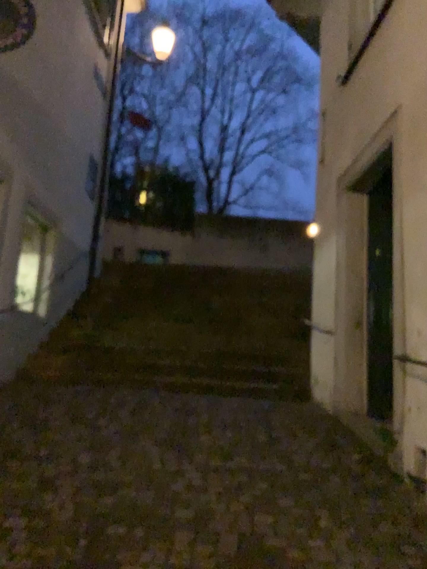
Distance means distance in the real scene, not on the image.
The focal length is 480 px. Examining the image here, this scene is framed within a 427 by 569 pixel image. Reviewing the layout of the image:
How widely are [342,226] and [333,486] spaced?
8.44ft

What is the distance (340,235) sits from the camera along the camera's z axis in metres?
4.69

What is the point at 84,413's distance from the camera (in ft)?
13.4

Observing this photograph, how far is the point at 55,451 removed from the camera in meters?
3.17

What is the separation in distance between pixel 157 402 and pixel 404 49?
3587mm

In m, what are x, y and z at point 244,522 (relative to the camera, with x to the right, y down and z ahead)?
(0.15, 1.17, 2.31)

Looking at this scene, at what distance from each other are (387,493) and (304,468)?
52 cm

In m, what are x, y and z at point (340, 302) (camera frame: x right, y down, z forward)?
(1.23, 0.23, 4.64)

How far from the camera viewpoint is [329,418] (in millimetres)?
4383

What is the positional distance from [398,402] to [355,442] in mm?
710

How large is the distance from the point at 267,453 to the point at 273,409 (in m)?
1.23

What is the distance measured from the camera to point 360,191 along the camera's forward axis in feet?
14.6

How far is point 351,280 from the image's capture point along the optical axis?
14.8 ft

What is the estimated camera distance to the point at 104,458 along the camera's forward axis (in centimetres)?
310

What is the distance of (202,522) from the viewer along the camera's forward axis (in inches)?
90.1

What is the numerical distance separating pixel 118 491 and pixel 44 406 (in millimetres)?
1899

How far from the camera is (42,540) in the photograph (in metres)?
2.06

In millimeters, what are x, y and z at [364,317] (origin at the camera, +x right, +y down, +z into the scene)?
(1367, 355, 4324)
